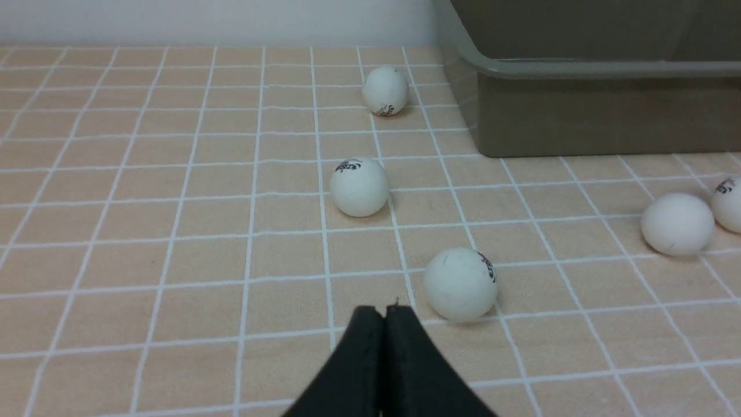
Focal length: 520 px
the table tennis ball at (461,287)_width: 38 millimeters
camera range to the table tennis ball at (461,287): 269 millimeters
